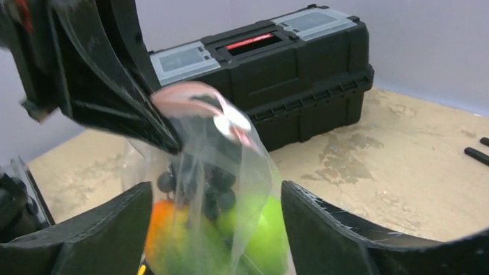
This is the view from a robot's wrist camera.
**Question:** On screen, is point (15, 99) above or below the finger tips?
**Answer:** Above.

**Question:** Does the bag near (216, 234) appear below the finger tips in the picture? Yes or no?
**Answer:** Yes.

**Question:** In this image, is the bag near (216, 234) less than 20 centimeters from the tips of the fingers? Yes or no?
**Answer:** Yes.

